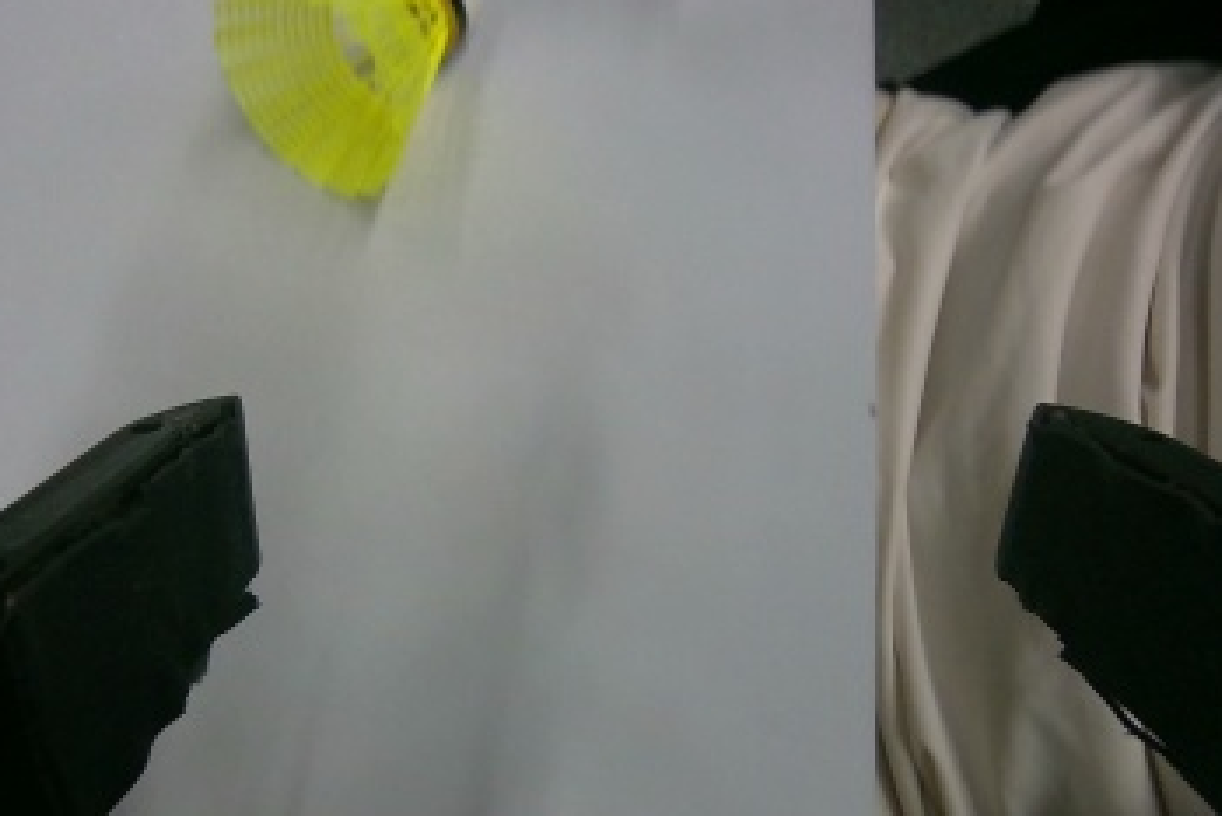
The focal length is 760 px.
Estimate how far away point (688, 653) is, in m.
0.209
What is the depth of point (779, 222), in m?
0.256
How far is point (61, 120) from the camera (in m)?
0.234
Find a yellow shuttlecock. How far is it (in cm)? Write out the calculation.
Location: (330, 43)
Opposite edges: (229, 87), (428, 87)
Size in the image = 428 - 229 = 199 px
Actual size ~ 5.7 cm
Distance from the camera = focal length * actual size / size in the image = 760 * 5.7 / 199 = 21.8 cm
